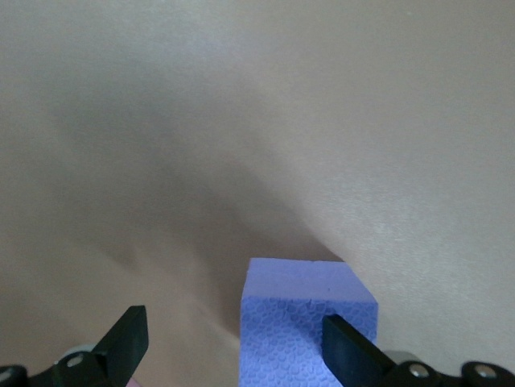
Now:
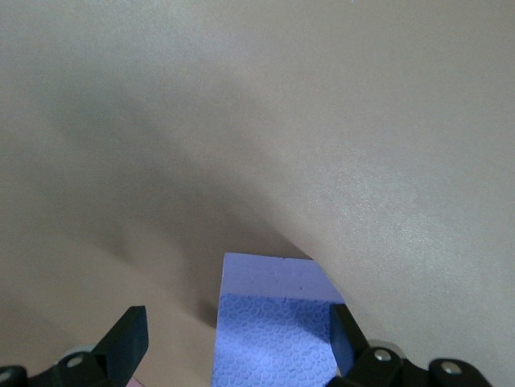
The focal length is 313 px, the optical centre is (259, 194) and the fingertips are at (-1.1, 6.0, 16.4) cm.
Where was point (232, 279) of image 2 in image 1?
[256, 282]
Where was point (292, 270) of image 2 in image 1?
[321, 272]
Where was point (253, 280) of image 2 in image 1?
[277, 283]
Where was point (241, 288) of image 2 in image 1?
[263, 290]
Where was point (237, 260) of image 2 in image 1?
[262, 265]
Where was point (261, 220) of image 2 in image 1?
[284, 222]
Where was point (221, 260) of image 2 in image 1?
[246, 264]
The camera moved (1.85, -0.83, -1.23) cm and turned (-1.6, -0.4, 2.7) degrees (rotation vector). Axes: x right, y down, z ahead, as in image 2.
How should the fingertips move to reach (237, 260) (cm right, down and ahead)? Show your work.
Same point in image 1: (262, 265)
Lens distortion: small
Corrected for the turn = (262, 265) rotated by (1.6, 0.4, -2.7) degrees = (267, 256)
Parallax in x = 267 - 237 = 30 px
Pixels from centre = 267 - 259 = 8 px
Depth = (focal length * move right - pixels from centre * move ahead) / parallax = (313 * 1.85 - 8 * (-1.23)) / 30 = (579.05 - (-9.84)) / 30 = 588.89 / 30 = 19.6 cm
Right of the camera = (x - centre x) * depth / focal length = (237 - 259) * 19.6 / 313 = -1.4 cm
Down from the camera = (y - centre y) * depth / focal length = (260 - 194) * 19.6 / 313 = 4.1 cm
From the fingertips = (right, down, depth) - fingertips = (-1.4, 4.1, 19.6) - (-1.1, 6.0, 16.4) = (-0.3, -1.9, 3.2) cm
Is that point where the fingertips would close? no
